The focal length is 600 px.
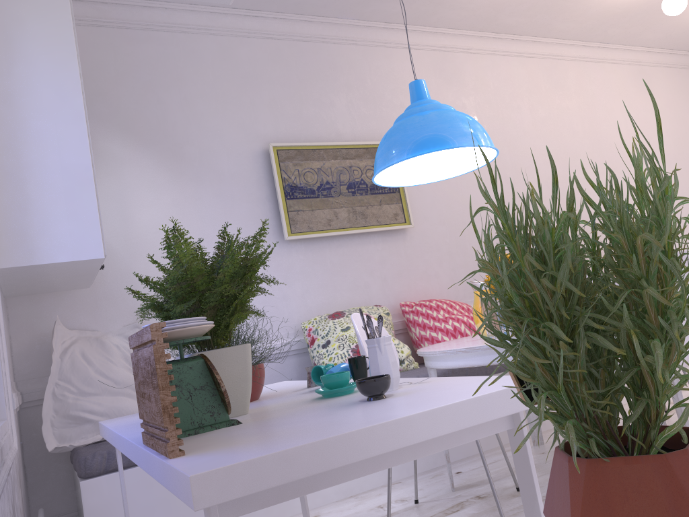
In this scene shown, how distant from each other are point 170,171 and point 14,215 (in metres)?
1.33

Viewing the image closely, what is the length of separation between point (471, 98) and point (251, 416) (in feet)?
12.7

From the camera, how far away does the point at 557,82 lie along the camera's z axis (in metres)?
5.22

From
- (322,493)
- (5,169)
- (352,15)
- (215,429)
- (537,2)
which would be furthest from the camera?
(537,2)

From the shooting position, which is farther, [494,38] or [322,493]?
[494,38]

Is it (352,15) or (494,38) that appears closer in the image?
(352,15)

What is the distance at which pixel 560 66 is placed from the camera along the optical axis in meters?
5.28

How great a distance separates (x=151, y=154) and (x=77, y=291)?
89cm

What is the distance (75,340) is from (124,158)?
1066 millimetres

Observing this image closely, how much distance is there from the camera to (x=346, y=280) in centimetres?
391

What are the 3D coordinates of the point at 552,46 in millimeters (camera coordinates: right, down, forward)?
(1823, -1859, 5241)

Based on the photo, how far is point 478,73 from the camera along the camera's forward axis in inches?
189

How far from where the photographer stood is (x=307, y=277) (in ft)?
12.4

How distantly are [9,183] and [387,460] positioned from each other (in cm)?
191

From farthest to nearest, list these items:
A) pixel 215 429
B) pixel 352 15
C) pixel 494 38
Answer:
pixel 494 38 > pixel 352 15 > pixel 215 429

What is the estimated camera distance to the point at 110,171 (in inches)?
133

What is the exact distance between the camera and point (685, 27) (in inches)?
216

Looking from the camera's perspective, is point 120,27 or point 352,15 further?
point 352,15

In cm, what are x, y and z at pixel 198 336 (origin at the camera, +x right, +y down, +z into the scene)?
(-32, 17, 133)

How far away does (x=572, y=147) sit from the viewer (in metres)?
5.15

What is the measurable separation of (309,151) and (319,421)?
293 centimetres

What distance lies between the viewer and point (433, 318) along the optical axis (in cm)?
375

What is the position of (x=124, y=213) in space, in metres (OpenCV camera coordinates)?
(-1.24, -0.25, 3.36)
